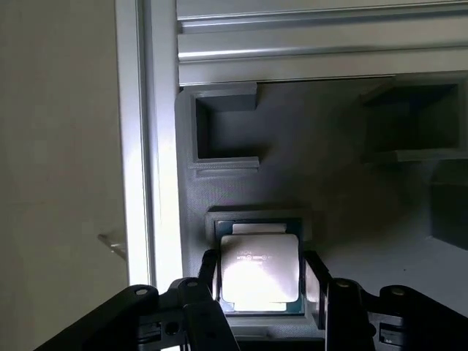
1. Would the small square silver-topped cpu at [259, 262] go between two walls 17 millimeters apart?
Nope.
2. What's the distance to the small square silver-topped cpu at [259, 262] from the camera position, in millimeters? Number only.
153
